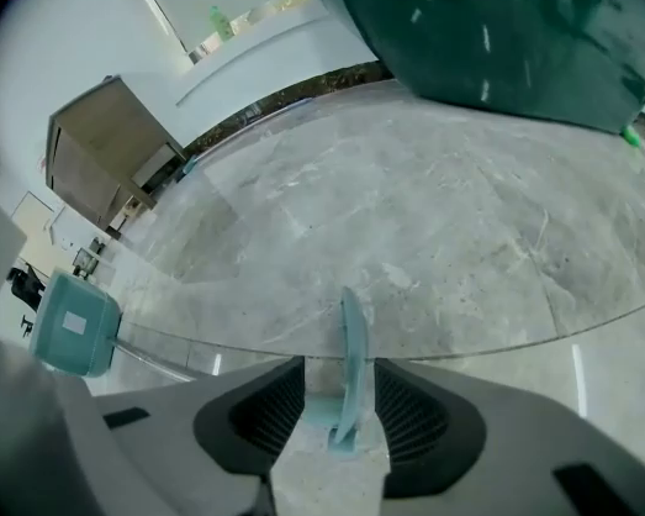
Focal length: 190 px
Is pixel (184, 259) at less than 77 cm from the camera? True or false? True.
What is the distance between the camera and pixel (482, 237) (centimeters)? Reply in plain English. Looking through the camera, pixel (482, 237) is about 15.9 cm away.
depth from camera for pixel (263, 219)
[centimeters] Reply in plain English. Looking through the camera, pixel (263, 219) is about 30.2 cm away.
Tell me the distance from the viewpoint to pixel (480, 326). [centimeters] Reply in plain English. The distance from the camera to pixel (480, 326) is 12.0 cm.
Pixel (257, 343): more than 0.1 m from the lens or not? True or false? True.
